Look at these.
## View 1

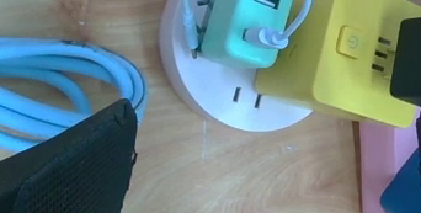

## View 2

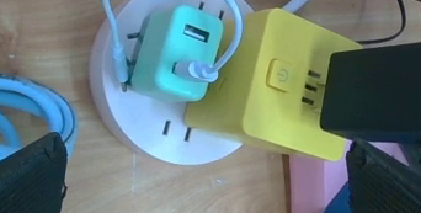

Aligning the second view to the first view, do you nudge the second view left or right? right
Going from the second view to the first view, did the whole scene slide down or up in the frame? up
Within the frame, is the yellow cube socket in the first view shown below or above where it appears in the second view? above
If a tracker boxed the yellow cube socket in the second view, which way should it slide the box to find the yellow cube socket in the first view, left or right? right
